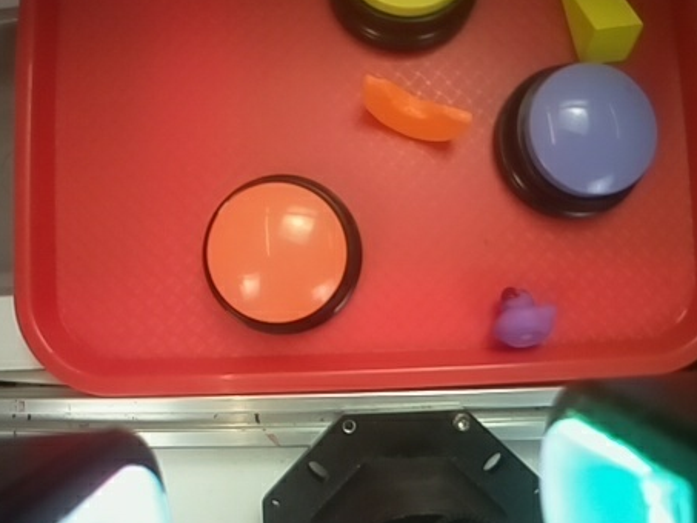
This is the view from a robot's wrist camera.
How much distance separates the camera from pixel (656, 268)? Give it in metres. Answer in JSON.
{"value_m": 0.281}
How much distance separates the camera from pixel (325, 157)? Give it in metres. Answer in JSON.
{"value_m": 0.285}
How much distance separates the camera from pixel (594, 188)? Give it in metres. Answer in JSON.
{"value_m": 0.259}
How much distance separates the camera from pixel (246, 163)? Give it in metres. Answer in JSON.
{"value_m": 0.286}
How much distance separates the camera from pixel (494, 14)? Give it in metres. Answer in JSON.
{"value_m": 0.290}
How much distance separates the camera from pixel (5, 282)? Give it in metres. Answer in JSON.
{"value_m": 0.288}
